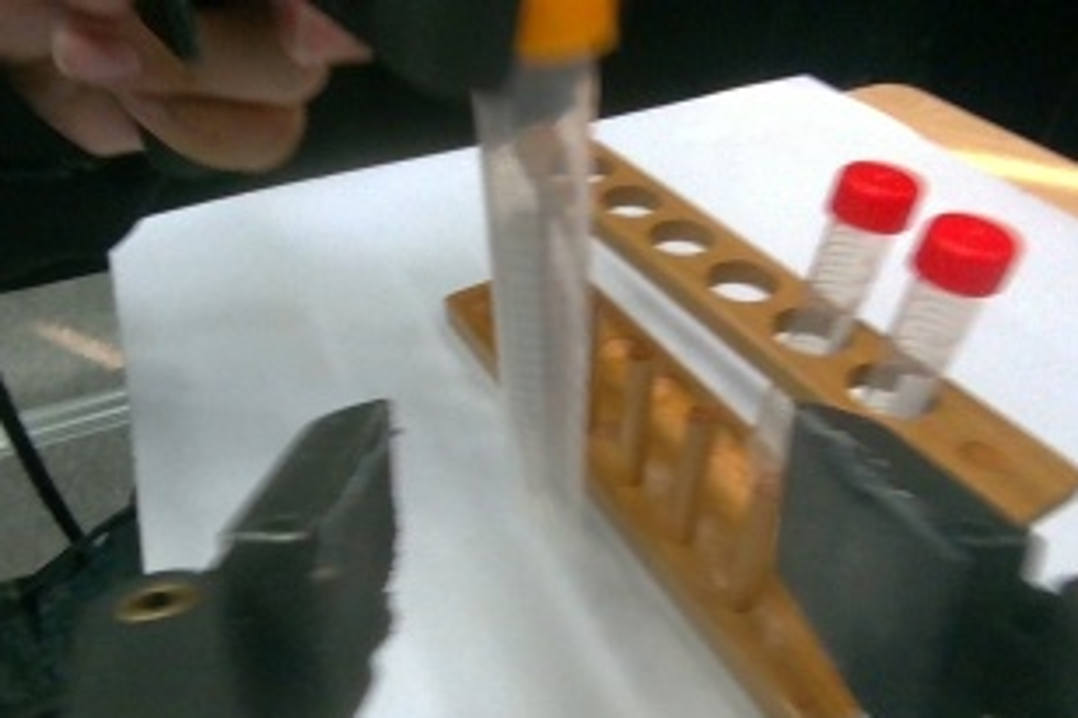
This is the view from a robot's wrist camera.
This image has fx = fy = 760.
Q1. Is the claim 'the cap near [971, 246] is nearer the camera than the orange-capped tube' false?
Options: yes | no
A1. yes

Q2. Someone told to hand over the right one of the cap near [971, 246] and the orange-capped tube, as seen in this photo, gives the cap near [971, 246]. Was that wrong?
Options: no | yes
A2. no

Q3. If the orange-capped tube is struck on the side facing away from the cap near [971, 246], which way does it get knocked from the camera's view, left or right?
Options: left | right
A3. right

